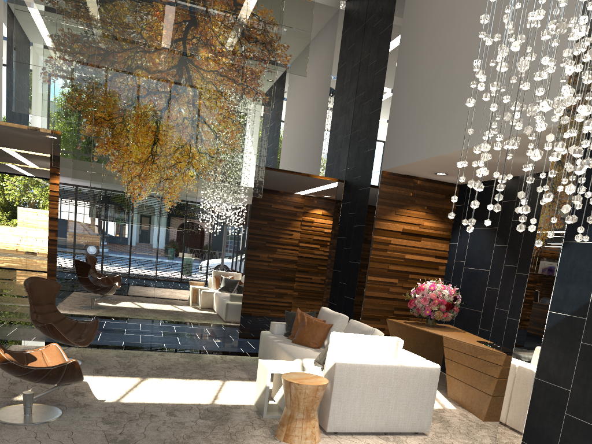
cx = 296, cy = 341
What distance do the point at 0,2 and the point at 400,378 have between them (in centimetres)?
708

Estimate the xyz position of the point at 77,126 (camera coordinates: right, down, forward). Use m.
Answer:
(-2.74, -2.70, 6.25)

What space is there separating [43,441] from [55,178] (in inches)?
307

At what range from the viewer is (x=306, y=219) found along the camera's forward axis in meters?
11.2

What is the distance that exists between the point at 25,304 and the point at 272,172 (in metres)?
5.14

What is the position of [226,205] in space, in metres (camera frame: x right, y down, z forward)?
(-1.09, -2.15, 7.87)

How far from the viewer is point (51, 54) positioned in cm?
602

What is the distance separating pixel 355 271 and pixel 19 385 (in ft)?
16.0

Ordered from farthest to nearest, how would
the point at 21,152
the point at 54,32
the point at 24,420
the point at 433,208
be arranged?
the point at 21,152
the point at 433,208
the point at 54,32
the point at 24,420

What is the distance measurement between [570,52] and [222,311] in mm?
6185

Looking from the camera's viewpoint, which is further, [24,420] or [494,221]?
[494,221]

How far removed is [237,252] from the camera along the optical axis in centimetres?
806

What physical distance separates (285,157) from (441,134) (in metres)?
2.99

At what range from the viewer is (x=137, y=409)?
174 inches

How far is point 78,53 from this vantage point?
6.09 m

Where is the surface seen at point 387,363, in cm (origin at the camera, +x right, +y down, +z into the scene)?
(80, 19, 435)

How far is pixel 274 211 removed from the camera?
1102 cm

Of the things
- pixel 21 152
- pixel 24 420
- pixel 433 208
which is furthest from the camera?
pixel 21 152

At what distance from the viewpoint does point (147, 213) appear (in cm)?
669

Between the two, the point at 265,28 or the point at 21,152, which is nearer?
the point at 265,28

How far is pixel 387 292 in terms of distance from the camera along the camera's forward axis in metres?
7.47

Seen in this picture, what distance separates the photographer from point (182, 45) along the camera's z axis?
6.40 m
